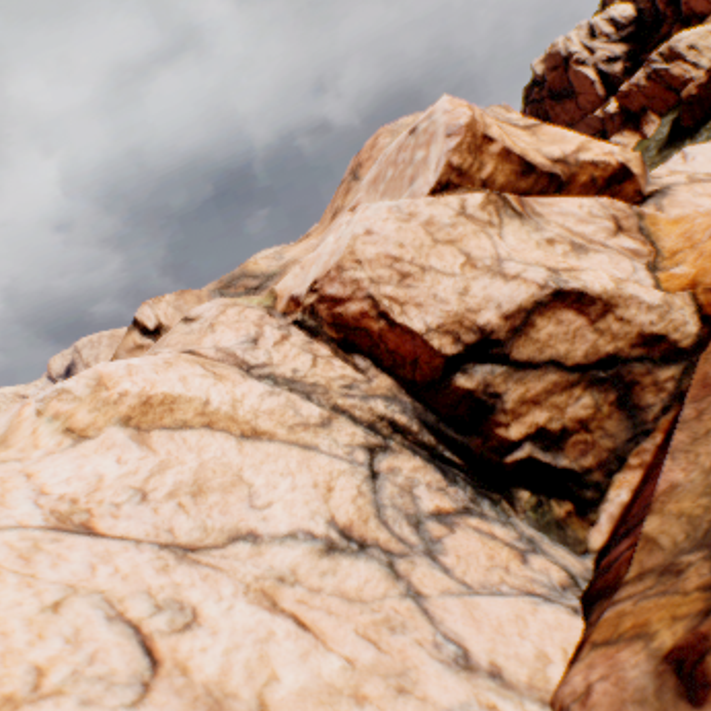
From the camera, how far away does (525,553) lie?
13.1 meters

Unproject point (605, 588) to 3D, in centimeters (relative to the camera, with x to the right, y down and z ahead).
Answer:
(366, 354, 1101)

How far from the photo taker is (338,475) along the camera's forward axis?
42.7 feet

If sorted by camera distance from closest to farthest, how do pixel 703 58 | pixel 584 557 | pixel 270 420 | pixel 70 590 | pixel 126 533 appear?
pixel 70 590
pixel 126 533
pixel 270 420
pixel 584 557
pixel 703 58

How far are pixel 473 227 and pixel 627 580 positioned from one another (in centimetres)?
867

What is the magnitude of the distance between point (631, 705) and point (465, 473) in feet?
25.6

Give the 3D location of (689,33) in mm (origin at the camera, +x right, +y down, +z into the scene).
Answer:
(31502, -31392, 69931)

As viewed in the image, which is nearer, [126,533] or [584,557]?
[126,533]

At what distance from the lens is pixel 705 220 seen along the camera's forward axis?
642 inches

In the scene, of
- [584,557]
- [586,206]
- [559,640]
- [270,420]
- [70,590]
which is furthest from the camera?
[586,206]

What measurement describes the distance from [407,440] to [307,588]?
5720 mm

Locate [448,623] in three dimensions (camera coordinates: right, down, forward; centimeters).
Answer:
(124, 387, 1005)

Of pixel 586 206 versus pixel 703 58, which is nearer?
pixel 586 206

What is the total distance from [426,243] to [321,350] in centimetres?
354

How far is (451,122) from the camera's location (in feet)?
62.9

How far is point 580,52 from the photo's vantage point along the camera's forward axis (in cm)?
8169

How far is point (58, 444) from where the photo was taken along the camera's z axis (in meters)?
11.3

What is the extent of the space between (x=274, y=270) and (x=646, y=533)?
53.0 feet

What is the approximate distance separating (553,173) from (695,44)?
61.3 m

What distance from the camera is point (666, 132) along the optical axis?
68295 mm

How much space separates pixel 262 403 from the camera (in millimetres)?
13678

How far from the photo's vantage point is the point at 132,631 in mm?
7542

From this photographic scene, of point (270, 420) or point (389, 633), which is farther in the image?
point (270, 420)
